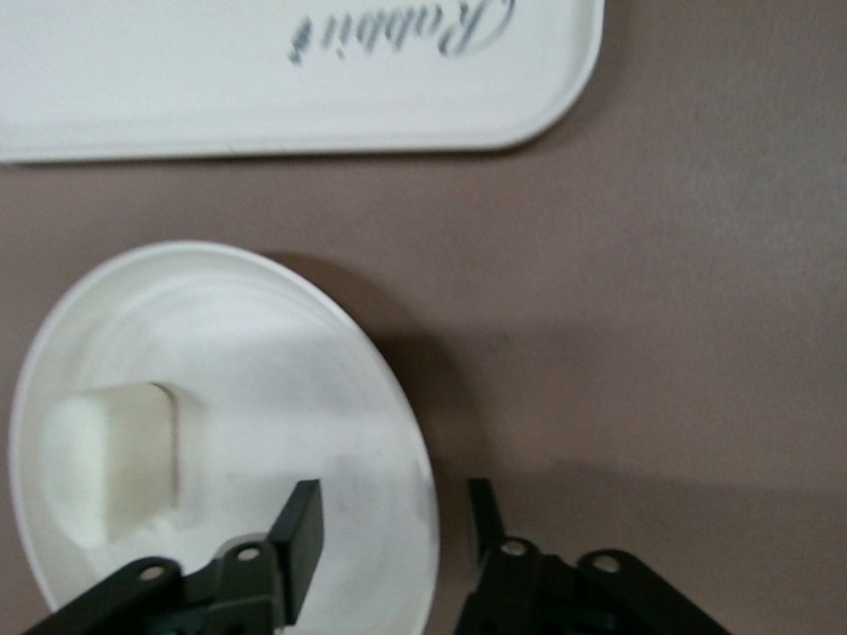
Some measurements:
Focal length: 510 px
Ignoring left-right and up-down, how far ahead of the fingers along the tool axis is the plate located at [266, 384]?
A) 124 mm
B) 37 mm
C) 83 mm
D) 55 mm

B)

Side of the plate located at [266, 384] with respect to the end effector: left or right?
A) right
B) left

B)

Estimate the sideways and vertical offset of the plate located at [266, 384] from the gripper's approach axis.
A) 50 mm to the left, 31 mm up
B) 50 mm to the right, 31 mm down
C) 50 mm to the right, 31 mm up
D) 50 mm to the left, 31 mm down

A)

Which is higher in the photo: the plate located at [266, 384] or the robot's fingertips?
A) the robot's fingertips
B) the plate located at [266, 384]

B)

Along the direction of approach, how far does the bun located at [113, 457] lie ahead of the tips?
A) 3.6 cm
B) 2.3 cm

B)

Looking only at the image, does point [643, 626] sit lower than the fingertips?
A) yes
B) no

A)

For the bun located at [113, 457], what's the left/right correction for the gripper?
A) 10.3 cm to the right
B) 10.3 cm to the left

B)

